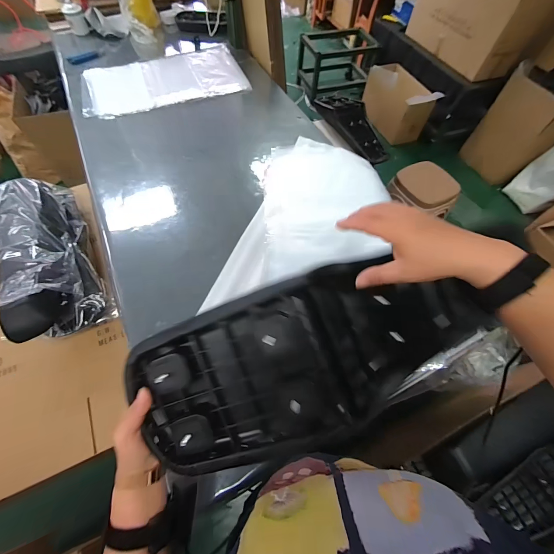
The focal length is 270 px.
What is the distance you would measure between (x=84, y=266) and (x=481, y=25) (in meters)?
2.52

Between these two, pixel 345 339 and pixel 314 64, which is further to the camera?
pixel 314 64

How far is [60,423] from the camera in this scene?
0.97m

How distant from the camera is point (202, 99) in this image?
107.2 centimetres

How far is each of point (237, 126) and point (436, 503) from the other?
113.9 cm

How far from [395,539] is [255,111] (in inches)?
48.56

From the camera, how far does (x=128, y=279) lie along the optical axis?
0.67 metres

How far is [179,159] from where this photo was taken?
37.02 inches

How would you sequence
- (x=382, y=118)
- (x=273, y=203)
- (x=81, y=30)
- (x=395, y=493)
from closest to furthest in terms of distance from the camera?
1. (x=395, y=493)
2. (x=273, y=203)
3. (x=81, y=30)
4. (x=382, y=118)

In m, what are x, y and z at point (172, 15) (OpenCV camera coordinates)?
(-0.519, -1.299, 1.362)

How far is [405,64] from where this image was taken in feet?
6.96

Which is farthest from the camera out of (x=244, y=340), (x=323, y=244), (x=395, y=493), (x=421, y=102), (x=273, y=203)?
(x=421, y=102)

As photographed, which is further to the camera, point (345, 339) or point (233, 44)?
point (233, 44)

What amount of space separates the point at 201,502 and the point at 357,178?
87.2 centimetres

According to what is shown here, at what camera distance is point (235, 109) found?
42.05 inches

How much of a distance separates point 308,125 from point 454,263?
93.2cm

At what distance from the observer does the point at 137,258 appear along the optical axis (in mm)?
701

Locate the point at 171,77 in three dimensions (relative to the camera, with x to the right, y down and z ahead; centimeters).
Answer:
(-43.6, -82.8, 113.4)

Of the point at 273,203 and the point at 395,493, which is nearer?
the point at 395,493

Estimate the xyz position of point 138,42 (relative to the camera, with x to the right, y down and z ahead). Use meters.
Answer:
(-0.654, -1.111, 1.293)

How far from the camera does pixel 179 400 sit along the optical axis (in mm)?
343

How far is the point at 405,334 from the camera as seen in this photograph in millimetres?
375

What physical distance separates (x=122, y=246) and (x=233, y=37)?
1.16 metres
